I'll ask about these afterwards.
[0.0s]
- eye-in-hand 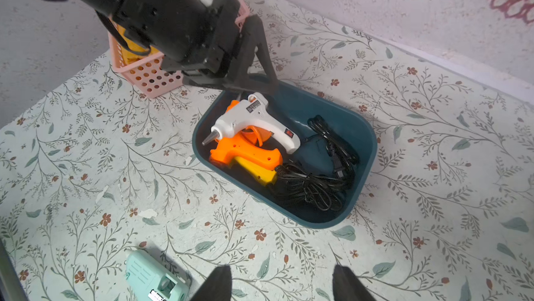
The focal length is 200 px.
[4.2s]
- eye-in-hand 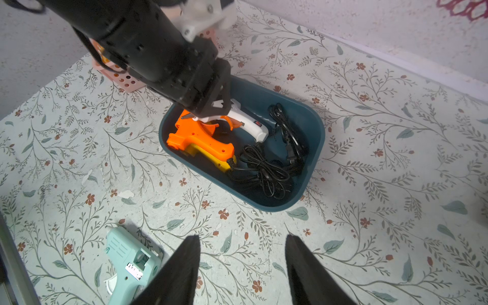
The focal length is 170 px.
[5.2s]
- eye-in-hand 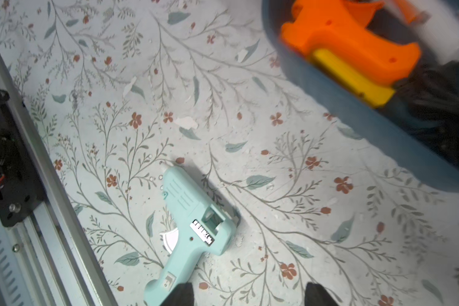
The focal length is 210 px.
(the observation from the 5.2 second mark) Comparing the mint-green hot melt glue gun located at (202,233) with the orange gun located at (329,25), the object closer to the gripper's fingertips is the mint-green hot melt glue gun.
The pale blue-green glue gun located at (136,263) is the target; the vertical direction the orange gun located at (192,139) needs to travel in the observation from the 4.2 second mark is down.
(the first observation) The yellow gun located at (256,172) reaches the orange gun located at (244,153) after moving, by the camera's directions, 0.018 m left, 0.027 m up and 0.004 m back.
